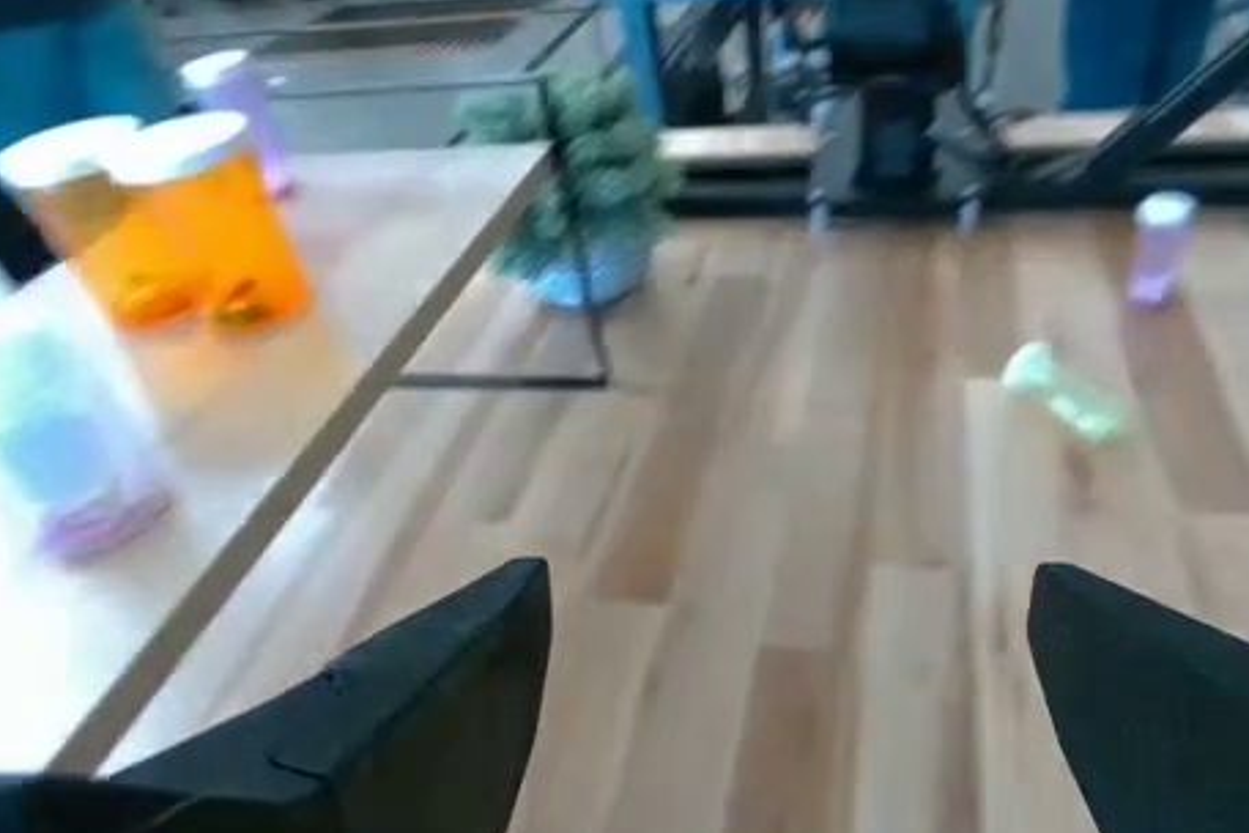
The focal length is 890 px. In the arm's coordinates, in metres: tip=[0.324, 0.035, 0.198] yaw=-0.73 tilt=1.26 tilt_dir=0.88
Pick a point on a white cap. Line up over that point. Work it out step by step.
White cap: pixel (50, 157)
Where the gripper would land: below the picture
Error right in the picture ≈ -0.244 m
Error up in the picture ≈ 0.225 m
Picture right, in the arm's axes = (cos(yaw), sin(yaw)) = (cos(-0.73), sin(-0.73)) = (0.745, -0.667)
Picture up, in the arm's axes = (-sin(yaw), cos(yaw)) = (0.667, 0.745)
Move = error right × picture right + error up × picture up = -0.244 × (0.745, -0.667) + 0.225 × (0.667, 0.745) = (-0.032, 0.330) m
Target = tip + move = (0.324, 0.035) + (-0.032, 0.330) = (0.292, 0.365) m
Distance to move = √((-0.032)² + 0.330²) = 0.332 m
Lined up before the move (within 0.02 m)? 0.332 ≥ 0.02, so no
